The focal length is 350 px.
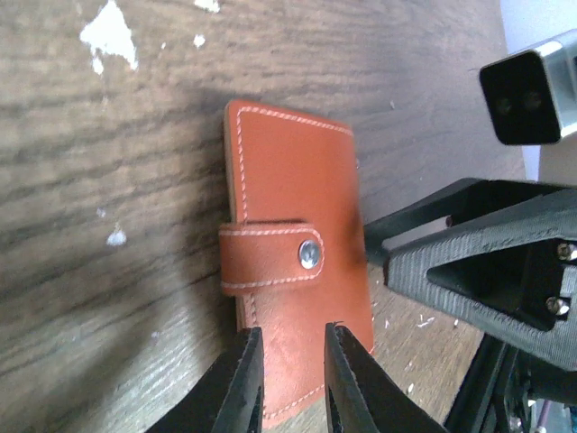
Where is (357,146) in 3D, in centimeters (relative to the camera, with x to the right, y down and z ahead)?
(3.6, -4.0, 19.4)

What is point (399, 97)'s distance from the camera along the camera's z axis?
0.240 meters

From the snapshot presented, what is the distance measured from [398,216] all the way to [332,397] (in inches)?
4.57

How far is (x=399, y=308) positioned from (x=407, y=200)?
2.75 inches

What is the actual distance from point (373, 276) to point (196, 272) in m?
0.113

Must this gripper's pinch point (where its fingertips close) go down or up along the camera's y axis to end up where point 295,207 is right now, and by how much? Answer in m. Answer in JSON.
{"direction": "up", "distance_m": 0.039}

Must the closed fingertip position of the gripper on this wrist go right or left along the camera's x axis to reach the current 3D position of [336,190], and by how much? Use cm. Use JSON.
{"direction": "right", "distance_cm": 1.8}

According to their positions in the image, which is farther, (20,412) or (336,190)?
(336,190)

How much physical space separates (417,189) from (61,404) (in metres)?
0.229

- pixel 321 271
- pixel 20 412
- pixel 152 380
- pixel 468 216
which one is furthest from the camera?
pixel 468 216

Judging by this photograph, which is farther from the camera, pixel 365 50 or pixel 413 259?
pixel 365 50

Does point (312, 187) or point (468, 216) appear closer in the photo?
point (312, 187)

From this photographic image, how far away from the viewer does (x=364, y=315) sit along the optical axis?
0.513ft

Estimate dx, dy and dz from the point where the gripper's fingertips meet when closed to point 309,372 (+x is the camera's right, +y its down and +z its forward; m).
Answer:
(0.006, 0.019, 0.030)

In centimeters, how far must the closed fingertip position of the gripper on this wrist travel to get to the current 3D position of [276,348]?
2.2

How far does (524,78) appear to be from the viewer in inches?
6.00

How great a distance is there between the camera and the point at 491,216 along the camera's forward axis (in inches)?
5.37

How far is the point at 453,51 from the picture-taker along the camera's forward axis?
13.34 inches

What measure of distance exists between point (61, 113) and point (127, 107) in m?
0.018

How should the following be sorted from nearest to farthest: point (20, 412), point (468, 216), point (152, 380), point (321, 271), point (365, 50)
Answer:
point (20, 412) → point (152, 380) → point (321, 271) → point (468, 216) → point (365, 50)

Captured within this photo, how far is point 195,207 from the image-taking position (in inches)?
4.60

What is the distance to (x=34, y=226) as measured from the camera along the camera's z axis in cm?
8.4

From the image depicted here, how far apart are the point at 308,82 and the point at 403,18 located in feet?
0.468

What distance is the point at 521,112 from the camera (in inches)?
6.36

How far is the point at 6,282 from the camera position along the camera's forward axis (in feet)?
0.260

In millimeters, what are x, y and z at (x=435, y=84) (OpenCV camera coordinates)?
(121, -114, 296)

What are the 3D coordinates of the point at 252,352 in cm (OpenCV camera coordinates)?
(-0.9, 3.0, 8.0)
